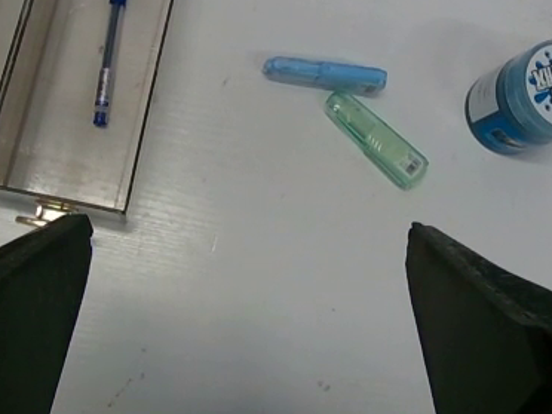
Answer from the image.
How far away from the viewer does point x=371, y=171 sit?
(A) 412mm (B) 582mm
(A)
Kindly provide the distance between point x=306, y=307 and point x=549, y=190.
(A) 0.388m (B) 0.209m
(B)
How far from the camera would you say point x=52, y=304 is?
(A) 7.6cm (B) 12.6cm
(B)
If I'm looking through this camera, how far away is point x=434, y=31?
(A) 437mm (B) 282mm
(A)
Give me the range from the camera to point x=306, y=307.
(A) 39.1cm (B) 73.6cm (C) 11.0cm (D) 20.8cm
(A)
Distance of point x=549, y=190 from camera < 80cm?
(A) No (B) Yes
(B)
